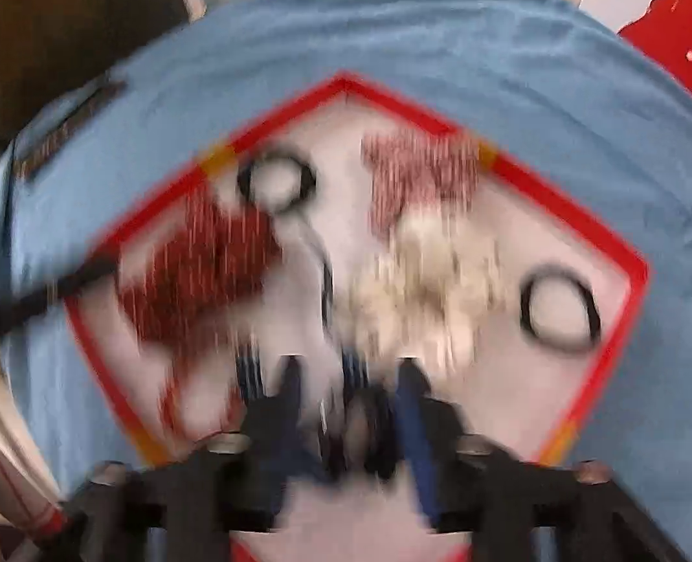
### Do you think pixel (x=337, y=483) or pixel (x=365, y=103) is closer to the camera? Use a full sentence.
Of pixel (x=337, y=483) and pixel (x=365, y=103), the lower depth value goes to pixel (x=337, y=483).

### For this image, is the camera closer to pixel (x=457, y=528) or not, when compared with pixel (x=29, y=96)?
yes

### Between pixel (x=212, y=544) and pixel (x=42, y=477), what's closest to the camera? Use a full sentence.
In the comparison between pixel (x=212, y=544) and pixel (x=42, y=477), the closer to the camera is pixel (x=212, y=544).

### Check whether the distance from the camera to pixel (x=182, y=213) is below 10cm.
no

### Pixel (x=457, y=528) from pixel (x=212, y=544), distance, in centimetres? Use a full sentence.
The direct distance between pixel (x=457, y=528) and pixel (x=212, y=544) works out to 4.7cm.

